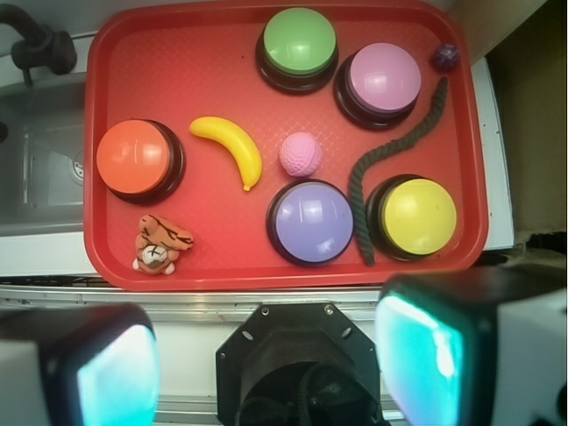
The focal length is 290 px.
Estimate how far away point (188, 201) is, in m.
0.30
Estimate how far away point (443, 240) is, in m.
0.27
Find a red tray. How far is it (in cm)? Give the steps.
Position in the image: (172, 66)
Opposite edges: (85, 151), (478, 135)
Span in the image = sqrt((478 - 85)**2 + (151 - 135)**2) = 393 px
Real span ~ 41.4 cm
Distance from the camera = focal length * real span / span in the image = 290 * 41.4 / 393 = 30.5 cm
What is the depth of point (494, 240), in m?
0.30
